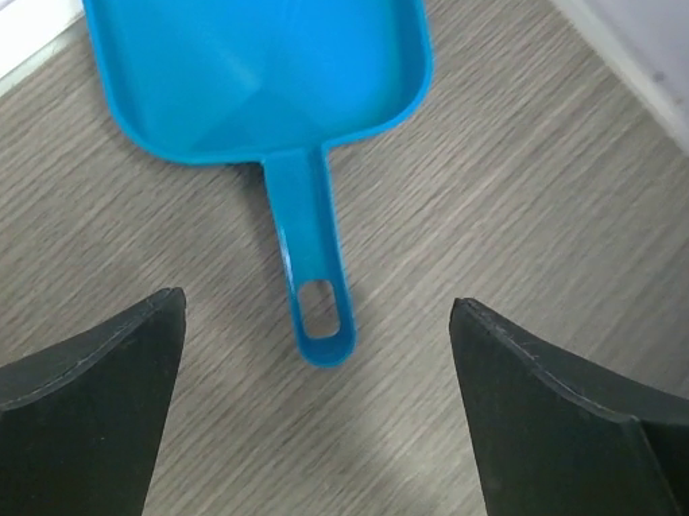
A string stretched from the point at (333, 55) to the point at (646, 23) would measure 15 centimetres.
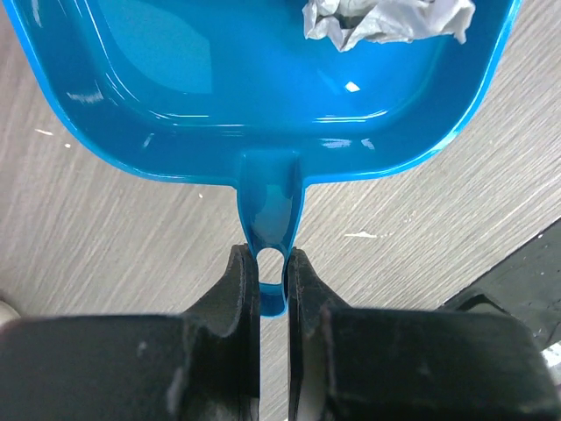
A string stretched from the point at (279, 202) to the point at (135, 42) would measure 6 centimetres.
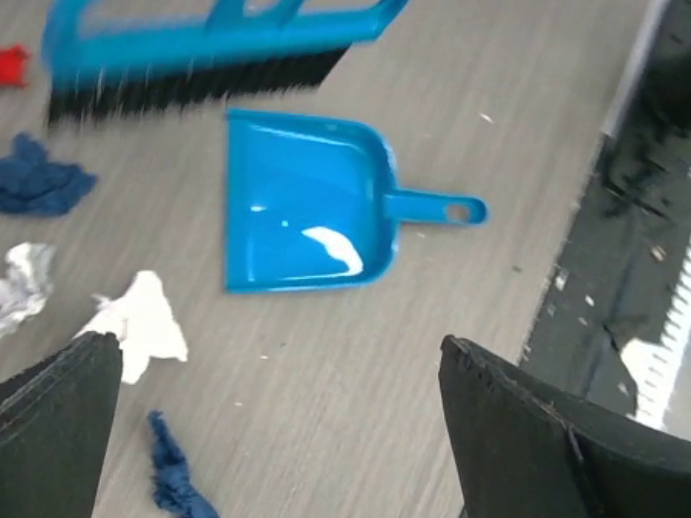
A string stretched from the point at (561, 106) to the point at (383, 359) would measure 25 centimetres.
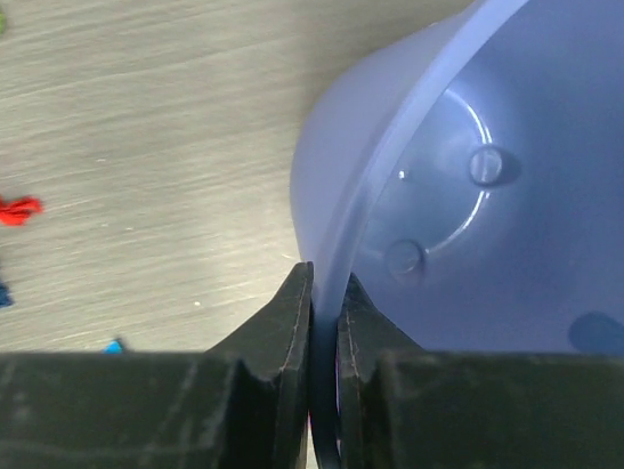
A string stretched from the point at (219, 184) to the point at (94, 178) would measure 11 centimetres.
